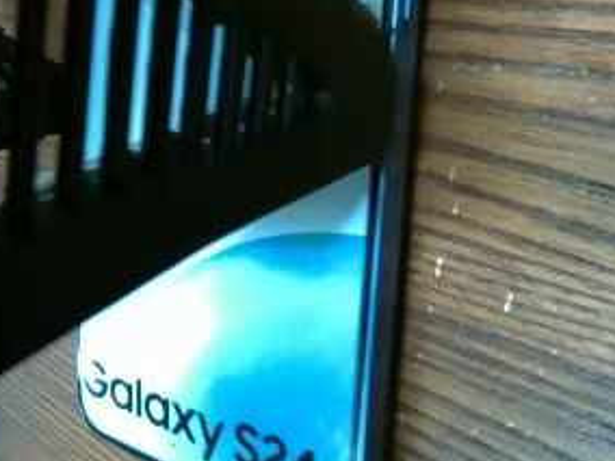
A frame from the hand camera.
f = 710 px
distance from pixel column 57, row 174 to pixel column 464, row 284 (centimeters): 7
straight-line distance pixel column 176, row 358 to pixel column 230, row 141 (centimeters): 7
pixel column 505, row 24 distance from pixel column 291, row 356 (centimeters): 6
pixel column 509, row 213 depth from viewpoint (centimeters): 11
